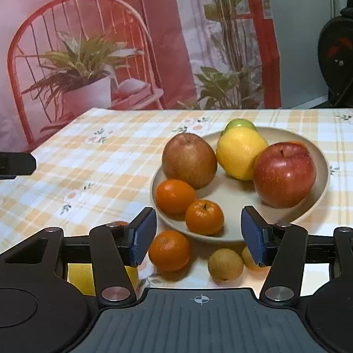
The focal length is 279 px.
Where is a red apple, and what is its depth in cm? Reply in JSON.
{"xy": [285, 178], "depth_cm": 23.3}
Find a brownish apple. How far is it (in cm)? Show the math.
Location: (190, 161)
Endpoints: (163, 149), (216, 170)
Apparent size = √((216 − 163)² + (170 − 149)²) = 57 px
Actual size ≈ 6.3 cm
Depth = focal length × actual size / apparent size = 279 × 6.3 / 57 = 30.8 cm
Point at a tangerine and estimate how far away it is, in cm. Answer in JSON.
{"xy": [169, 250], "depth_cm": 22.1}
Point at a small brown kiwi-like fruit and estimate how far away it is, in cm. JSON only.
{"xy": [225, 265], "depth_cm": 20.4}
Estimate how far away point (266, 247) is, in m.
0.095
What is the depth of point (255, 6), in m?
0.890
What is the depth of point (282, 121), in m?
0.432
